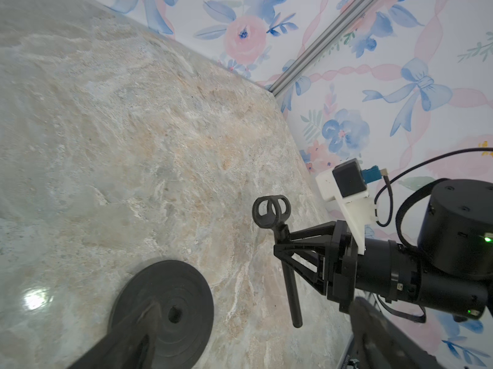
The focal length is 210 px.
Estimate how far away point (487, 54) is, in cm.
46.8
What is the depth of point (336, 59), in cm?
66.6
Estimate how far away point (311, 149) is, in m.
0.729
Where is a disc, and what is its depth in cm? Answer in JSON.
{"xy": [169, 281], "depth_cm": 23.2}
